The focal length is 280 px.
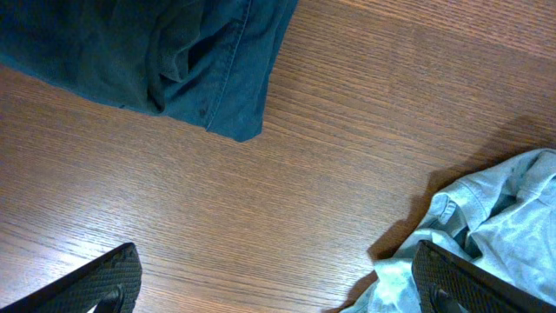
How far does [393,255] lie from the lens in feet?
0.830

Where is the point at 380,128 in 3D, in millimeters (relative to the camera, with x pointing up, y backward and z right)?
(23, -225, 81)

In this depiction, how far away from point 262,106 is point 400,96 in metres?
0.109

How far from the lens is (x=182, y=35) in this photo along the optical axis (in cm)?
15.6

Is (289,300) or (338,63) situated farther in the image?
(289,300)

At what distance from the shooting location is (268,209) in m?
0.245

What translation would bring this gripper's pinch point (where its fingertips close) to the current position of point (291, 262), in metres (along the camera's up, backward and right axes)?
(-0.062, -0.163, 0.012)

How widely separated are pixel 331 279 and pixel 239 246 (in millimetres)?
91

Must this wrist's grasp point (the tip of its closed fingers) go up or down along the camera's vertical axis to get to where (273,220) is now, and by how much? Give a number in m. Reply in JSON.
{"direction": "down", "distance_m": 0.022}

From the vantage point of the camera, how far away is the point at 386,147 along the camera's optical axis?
0.229 meters

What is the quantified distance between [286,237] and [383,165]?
0.344 ft

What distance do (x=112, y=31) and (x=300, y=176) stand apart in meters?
0.161

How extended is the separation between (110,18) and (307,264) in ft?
0.768

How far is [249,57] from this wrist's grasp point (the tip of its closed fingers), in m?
0.122

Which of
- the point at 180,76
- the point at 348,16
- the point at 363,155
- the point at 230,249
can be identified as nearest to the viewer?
the point at 180,76

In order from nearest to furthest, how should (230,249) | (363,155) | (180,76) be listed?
(180,76) < (363,155) < (230,249)

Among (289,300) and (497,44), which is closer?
(497,44)

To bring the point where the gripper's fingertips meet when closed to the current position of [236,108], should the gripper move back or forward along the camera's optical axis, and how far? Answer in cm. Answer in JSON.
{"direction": "forward", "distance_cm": 8.7}

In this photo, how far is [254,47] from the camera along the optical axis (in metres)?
0.170

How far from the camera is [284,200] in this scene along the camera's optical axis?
0.243 m

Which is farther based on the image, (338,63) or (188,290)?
(188,290)

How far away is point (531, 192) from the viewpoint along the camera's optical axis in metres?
0.219

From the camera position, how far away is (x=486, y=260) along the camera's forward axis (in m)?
0.221

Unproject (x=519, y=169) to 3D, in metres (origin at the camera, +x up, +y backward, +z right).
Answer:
(-0.010, -0.222, 0.191)

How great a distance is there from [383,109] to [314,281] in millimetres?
166

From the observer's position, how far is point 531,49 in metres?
0.207

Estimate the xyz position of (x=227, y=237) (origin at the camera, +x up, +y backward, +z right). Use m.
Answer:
(-0.073, -0.254, -0.047)
